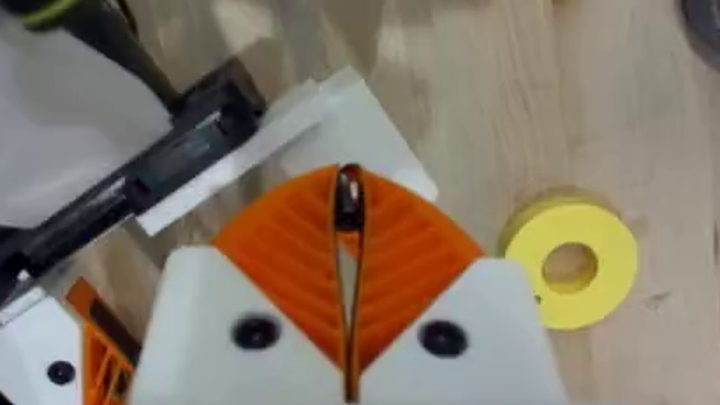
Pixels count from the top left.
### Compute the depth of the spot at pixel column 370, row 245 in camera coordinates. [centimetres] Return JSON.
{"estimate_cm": 17.1}

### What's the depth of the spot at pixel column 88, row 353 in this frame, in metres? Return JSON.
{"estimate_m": 0.236}

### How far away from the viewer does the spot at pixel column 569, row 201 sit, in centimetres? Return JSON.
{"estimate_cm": 41.3}

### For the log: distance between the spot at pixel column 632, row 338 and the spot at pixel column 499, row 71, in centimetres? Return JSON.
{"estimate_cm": 21.6}

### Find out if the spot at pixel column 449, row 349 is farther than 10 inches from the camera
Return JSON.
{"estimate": false}

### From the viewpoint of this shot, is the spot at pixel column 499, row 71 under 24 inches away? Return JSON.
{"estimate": true}

